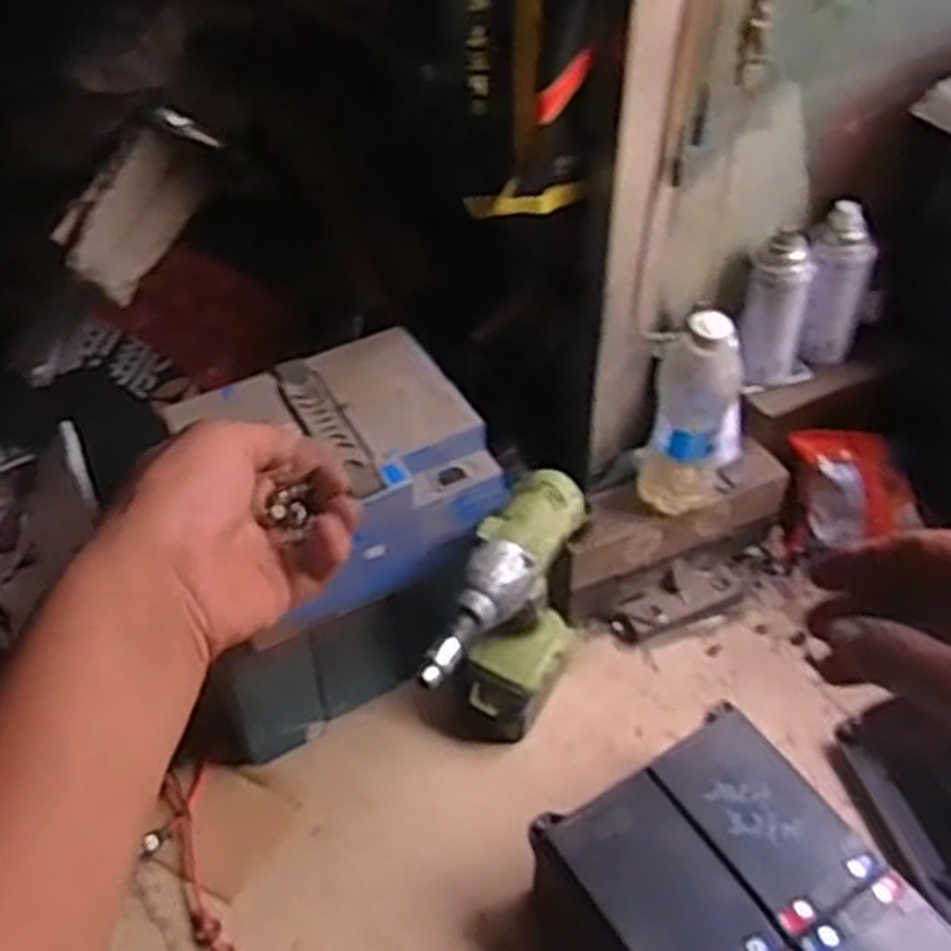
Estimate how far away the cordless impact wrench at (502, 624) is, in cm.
84.9
